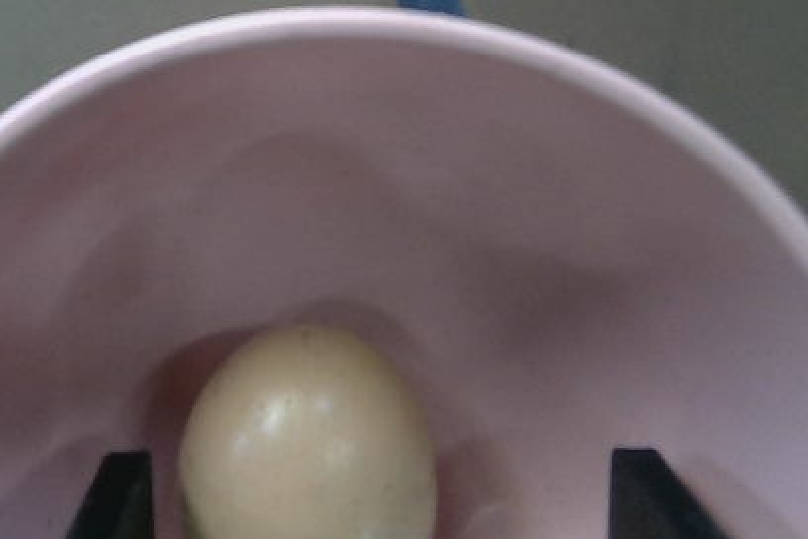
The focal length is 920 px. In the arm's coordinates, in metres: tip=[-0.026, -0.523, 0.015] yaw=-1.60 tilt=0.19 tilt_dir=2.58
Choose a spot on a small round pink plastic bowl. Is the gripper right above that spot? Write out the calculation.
Small round pink plastic bowl: at (567, 234)
Spot straight below the gripper: (377, 486)
Offset right in the image ~ 0.029 m
Offset up in the image ~ 0.049 m
Image right, in the arm's axes = (cos(yaw), sin(yaw)) = (cos(-1.60), sin(-1.60)) = (-0.029, -1.000)
Image up, in the arm's axes = (-sin(yaw), cos(yaw)) = (1.000, -0.029)
Move = offset right * image right + offset up * image up = 0.029 * (-0.029, -1.000) + 0.049 * (1.000, -0.029) = (0.048, -0.030) m
Goal = tip + move = (-0.026, -0.523) + (0.048, -0.030) = (0.022, -0.553) m
Length of the move = sqrt(0.048**2 + (-0.030)**2) = 0.057 m
Lined up (within 0.02 m)? 0.057 >= 0.02, so no
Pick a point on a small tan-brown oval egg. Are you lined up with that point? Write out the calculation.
Small tan-brown oval egg: at (309, 484)
Spot straight below the gripper: (377, 486)
Offset right in the image ~ -0.010 m
Offset up in the image ~ 0.018 m
Image right, in the arm's axes = (cos(yaw), sin(yaw)) = (cos(-1.60), sin(-1.60)) = (-0.029, -1.000)
Image up, in the arm's axes = (-sin(yaw), cos(yaw)) = (1.000, -0.029)
Move = offset right * image right + offset up * image up = -0.010 * (-0.029, -1.000) + 0.018 * (1.000, -0.029) = (0.018, 0.009) m
Goal = tip + move = (-0.026, -0.523) + (0.018, 0.009) = (-0.008, -0.514) m
Length of the move = sqrt(0.018**2 + 0.009**2) = 0.02012 m
Lined up (within 0.02 m)? 0.02012 >= 0.02, so no
